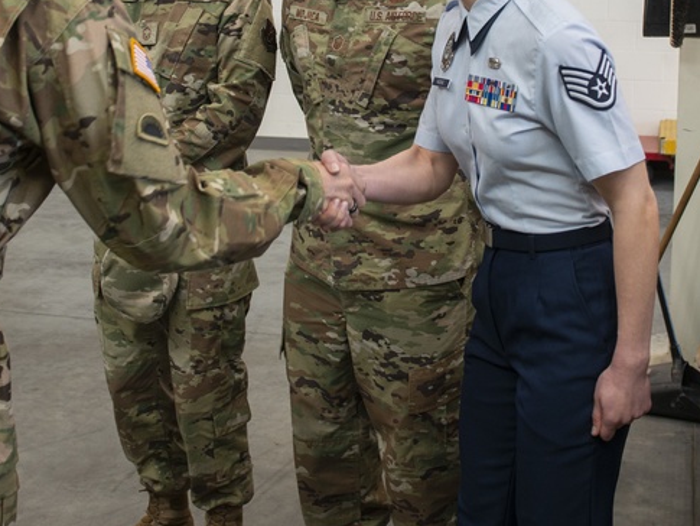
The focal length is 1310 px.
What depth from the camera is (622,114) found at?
196cm

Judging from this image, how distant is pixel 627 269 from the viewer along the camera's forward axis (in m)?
1.96

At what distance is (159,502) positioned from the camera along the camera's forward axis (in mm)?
3193

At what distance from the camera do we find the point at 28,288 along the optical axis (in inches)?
232

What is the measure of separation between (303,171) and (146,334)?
3.52ft

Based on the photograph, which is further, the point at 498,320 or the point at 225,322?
the point at 225,322

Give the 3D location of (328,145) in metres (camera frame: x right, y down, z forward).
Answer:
(-0.05, -0.25, 2.79)

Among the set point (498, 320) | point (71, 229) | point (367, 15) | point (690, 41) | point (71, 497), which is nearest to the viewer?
point (498, 320)

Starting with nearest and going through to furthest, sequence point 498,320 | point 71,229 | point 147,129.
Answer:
1. point 147,129
2. point 498,320
3. point 71,229

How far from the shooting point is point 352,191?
2193 mm

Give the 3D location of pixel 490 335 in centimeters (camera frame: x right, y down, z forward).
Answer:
(22, 12, 213)

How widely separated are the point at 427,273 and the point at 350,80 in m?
0.43

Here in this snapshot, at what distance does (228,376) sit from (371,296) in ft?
1.66

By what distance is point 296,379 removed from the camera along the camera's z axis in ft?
9.25

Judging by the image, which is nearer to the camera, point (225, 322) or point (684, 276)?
point (225, 322)

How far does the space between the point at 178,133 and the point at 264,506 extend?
1.17m

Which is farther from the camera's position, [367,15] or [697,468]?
[697,468]

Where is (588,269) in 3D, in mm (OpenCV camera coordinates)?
(360, 8, 2019)

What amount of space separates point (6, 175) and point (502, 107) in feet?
2.54

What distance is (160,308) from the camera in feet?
9.65

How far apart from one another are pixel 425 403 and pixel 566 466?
65 cm

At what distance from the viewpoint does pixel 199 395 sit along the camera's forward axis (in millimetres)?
2968

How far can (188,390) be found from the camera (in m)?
2.96
